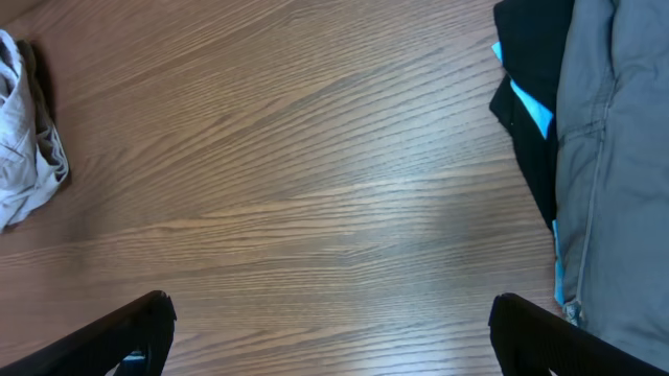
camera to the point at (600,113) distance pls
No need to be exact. approx. 26 cm
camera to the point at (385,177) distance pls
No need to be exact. approx. 37 cm
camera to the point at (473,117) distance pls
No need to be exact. approx. 34 cm
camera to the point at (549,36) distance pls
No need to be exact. approx. 29 cm
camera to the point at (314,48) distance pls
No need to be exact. approx. 39 cm
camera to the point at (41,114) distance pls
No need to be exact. approx. 53 cm
